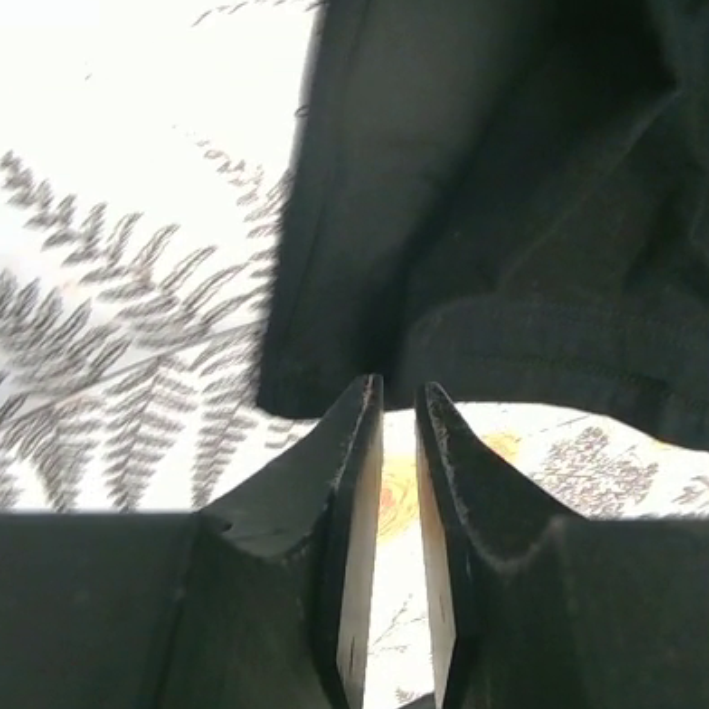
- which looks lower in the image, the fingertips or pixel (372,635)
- Pixel (372,635)
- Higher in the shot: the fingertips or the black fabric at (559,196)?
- The black fabric at (559,196)
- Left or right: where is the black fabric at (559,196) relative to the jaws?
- Right
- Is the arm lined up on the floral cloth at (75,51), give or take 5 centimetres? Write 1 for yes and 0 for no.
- 0
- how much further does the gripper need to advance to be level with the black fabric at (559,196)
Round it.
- 4 centimetres
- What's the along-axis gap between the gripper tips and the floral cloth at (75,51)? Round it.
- 3 centimetres
